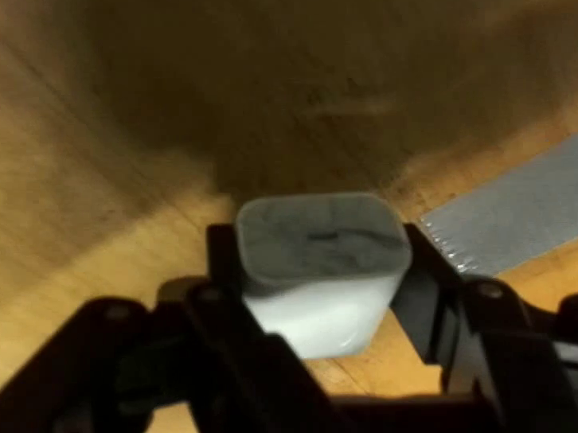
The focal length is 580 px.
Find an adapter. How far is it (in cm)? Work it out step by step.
Location: (316, 301)
Endpoints: (242, 282), (408, 268)
Size in pixels = sqrt((408 - 242)^2 + (282 - 268)^2) = 167 px
Physical size ≈ 4.0 cm
Depth = focal length * physical size / size in pixels = 580 * 4.0 / 167 = 13.9 cm
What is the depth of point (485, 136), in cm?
18.2
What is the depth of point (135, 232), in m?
0.202
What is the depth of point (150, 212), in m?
0.196
